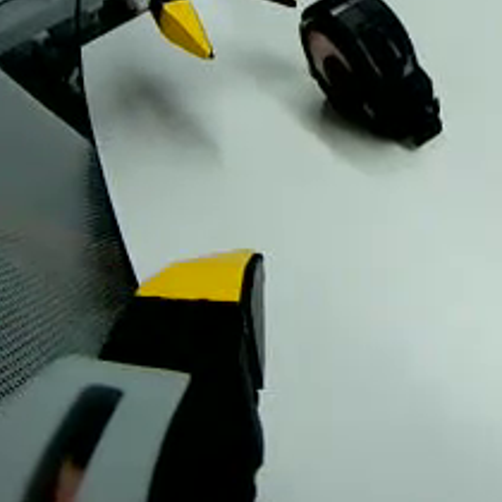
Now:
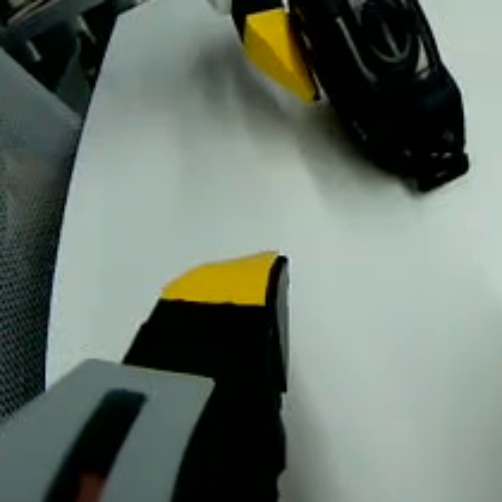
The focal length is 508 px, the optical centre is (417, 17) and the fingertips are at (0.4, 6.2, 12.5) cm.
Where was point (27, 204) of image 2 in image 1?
[63, 212]
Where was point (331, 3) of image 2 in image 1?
[351, 28]
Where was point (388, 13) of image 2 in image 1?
[388, 40]
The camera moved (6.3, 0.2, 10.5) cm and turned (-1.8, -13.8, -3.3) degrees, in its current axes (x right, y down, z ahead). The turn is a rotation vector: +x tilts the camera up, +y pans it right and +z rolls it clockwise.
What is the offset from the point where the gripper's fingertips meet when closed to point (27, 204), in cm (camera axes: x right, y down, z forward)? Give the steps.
In image 1: (63, 212)
Lens distortion: too large to triangulate
Depth by eye ≈ 22.7 cm
Right of the camera ≈ -23.9 cm
Down from the camera ≈ 11.4 cm
From the fingertips = (right, down, depth) - fingertips = (-23.9, 11.4, 22.7) - (0.4, 6.2, 12.5) = (-24.3, 5.2, 10.2) cm
If I closed now, would that point be between the fingertips? no
